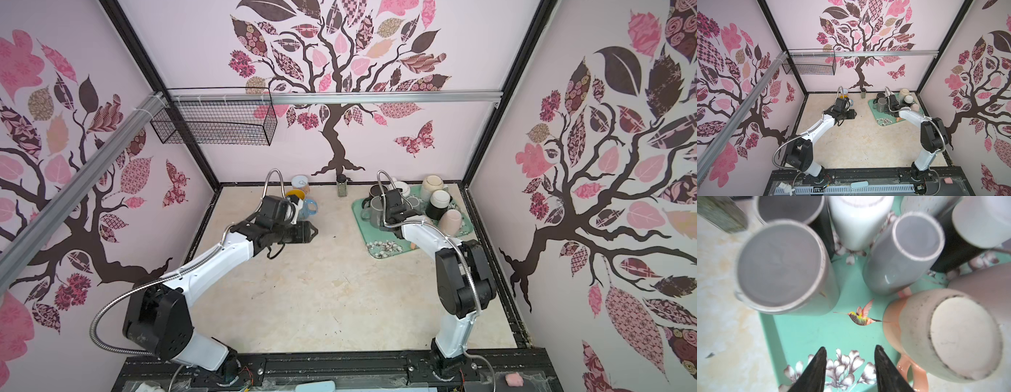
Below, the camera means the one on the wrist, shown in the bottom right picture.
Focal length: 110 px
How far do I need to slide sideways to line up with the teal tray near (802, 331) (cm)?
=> 7.8 centimeters left.
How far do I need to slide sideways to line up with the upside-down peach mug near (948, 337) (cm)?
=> 8.9 centimeters right.
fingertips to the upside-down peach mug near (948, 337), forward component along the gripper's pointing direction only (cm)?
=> ~0.7 centimeters.
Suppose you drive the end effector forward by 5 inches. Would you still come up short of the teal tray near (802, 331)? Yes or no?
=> No.
